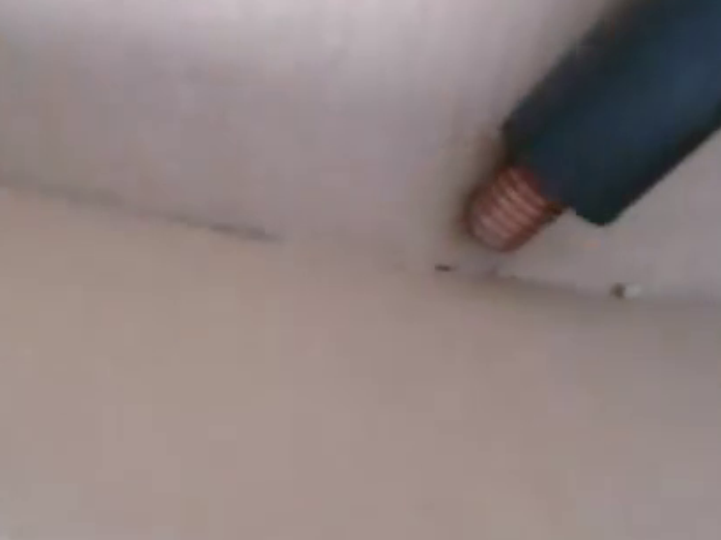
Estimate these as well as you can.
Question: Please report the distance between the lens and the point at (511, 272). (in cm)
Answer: Looks like 11.0cm.

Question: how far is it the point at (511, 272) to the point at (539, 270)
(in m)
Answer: ~0.004m

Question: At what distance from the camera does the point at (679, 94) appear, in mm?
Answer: Roughly 91mm from the viewpoint.

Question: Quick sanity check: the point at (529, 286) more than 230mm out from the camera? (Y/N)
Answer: N

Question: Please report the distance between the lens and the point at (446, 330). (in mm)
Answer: Roughly 87mm.

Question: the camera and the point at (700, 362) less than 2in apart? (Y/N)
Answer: N

